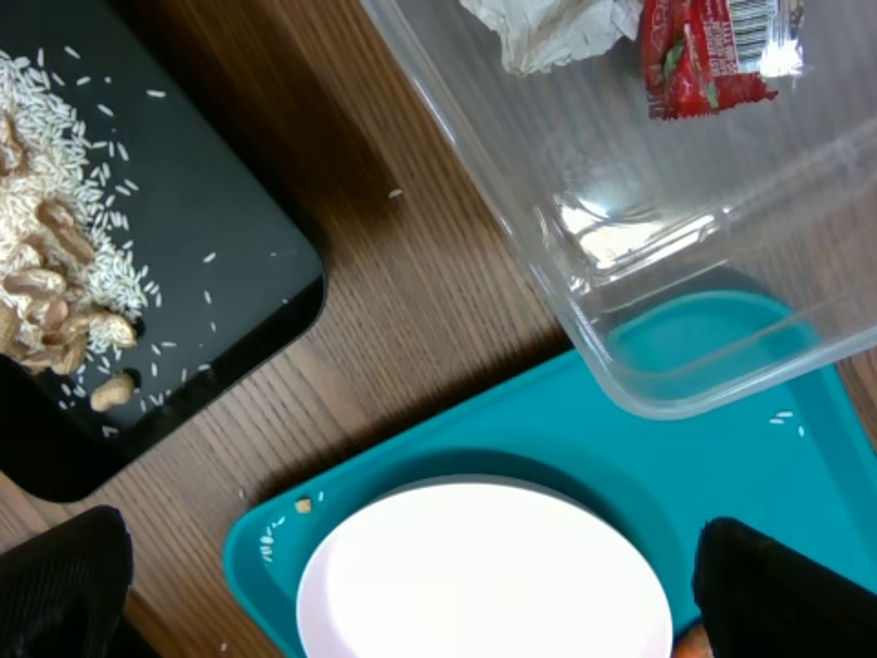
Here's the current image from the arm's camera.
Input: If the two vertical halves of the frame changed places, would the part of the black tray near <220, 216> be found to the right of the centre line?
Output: yes
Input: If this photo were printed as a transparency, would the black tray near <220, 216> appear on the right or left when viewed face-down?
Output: right
